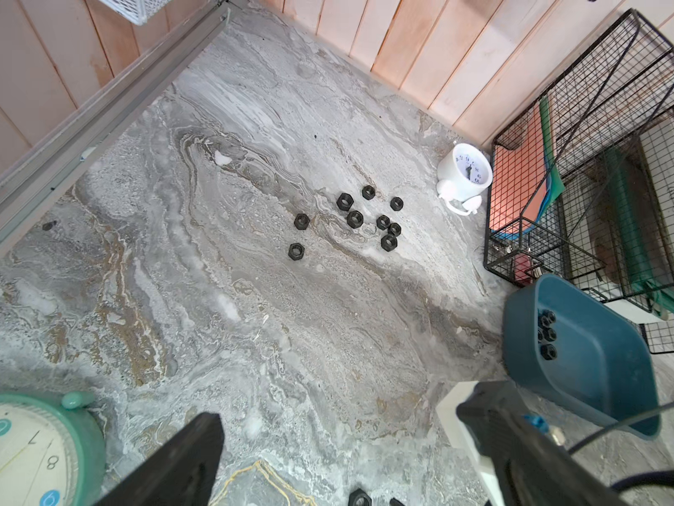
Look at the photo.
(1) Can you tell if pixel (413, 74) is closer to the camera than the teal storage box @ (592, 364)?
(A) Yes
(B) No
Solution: B
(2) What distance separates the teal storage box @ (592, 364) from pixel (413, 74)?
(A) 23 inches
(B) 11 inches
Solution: A
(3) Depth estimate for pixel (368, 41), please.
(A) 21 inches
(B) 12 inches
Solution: A
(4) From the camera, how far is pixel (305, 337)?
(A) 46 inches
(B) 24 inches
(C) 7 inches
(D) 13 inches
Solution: D
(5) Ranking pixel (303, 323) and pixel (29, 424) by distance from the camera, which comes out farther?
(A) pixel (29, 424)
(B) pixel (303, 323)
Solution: B
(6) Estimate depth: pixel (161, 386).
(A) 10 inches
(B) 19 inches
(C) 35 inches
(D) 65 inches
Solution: A
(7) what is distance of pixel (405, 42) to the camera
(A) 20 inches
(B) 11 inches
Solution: A
